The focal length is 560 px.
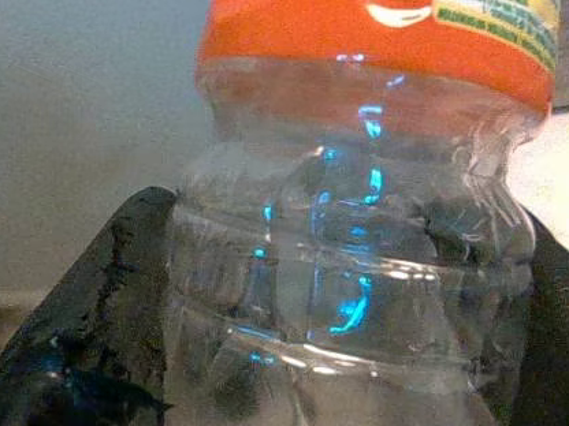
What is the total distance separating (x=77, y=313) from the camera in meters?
0.07

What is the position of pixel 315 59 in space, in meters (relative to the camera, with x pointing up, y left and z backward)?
(0.018, -0.003, -0.064)

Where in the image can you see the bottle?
(361, 176)

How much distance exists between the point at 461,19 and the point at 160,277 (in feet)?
0.16

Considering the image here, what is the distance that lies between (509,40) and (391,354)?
0.133 ft

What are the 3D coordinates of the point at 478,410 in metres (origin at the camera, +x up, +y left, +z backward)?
(-0.025, -0.024, -0.073)

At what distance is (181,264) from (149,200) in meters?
0.01

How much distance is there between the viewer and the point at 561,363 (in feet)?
0.22

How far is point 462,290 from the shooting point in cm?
7.0

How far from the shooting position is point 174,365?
0.08 m

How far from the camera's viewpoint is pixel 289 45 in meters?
0.07

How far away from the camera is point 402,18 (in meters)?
0.06

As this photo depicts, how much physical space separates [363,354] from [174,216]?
3.2 centimetres

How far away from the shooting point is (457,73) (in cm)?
6.4

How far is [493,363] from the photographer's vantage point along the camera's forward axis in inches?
2.86
